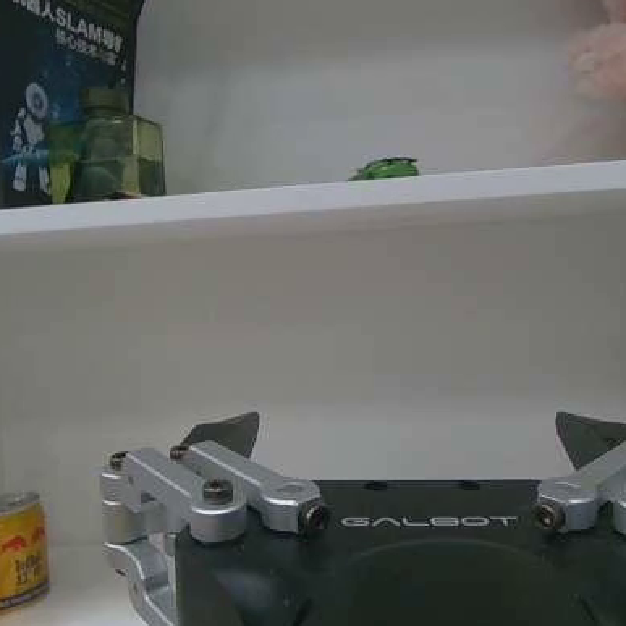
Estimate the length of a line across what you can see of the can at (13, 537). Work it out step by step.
Actual span ≈ 9.8 cm
Endpoints: (10, 493), (19, 606)
Span in pixels = √((19 − 10)² + (606 − 493)²) = 113 px
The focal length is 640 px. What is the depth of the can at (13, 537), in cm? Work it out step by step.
Depth = focal length × actual span / span in pixels = 640 × 9.8 / 113 = 55.5 cm
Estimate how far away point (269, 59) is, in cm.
66.9
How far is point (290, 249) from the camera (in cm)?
66.9
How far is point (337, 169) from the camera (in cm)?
66.5
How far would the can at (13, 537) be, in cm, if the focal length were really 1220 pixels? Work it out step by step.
Depth = focal length × actual span / span in pixels = 1220 × 9.8 / 113 = 105.8 cm
